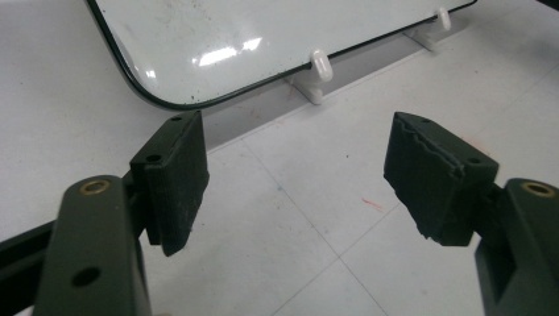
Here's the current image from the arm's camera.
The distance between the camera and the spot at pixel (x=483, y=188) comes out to 78 millimetres.
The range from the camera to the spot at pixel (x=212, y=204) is 157 millimetres.
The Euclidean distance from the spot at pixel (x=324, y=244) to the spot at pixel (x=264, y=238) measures 33 millimetres.
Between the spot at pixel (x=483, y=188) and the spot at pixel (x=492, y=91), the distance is 264 millimetres.
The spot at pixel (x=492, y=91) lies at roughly 279 millimetres from the camera.
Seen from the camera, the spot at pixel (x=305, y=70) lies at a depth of 205 millimetres.
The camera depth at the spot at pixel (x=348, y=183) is 182 millimetres.
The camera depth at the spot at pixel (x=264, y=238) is 151 millimetres.
